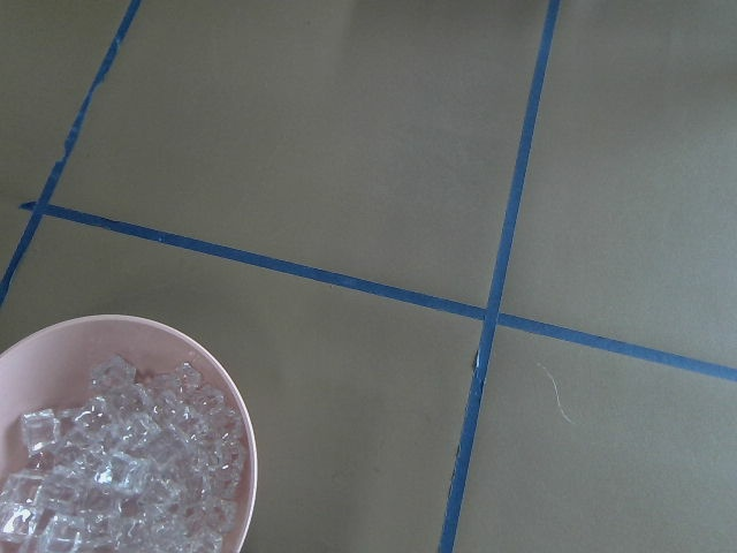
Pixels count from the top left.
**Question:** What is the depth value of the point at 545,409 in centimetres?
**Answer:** ~41.8 centimeters

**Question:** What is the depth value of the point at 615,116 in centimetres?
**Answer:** ~48.9 centimeters

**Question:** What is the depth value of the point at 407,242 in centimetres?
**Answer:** ~45.7 centimeters

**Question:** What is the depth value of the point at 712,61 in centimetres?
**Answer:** ~50.4 centimeters

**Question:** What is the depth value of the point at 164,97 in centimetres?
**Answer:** ~49.7 centimeters

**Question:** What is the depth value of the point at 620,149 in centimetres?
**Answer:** ~48.0 centimeters

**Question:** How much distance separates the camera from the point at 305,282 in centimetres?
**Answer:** ~44.8 centimeters

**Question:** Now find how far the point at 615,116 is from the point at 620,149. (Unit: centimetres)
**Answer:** ~3.3 centimeters

